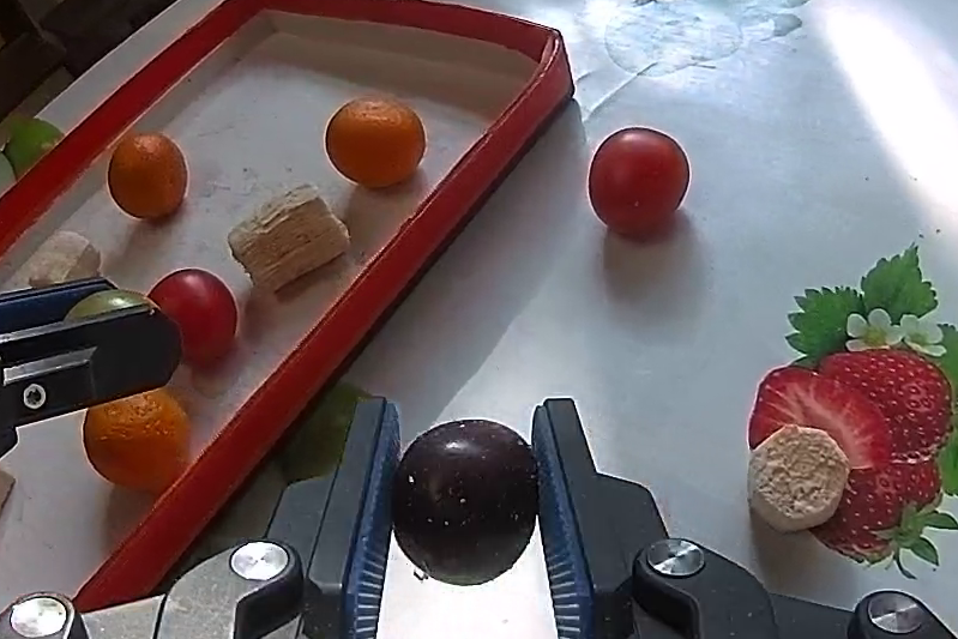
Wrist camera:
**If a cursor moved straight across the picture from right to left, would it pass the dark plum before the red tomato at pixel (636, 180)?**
no

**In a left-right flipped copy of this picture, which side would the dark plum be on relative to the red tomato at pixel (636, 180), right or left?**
right

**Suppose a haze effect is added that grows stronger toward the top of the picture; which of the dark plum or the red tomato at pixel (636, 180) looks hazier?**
the red tomato

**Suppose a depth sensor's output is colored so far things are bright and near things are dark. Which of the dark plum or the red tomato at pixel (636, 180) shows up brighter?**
the red tomato

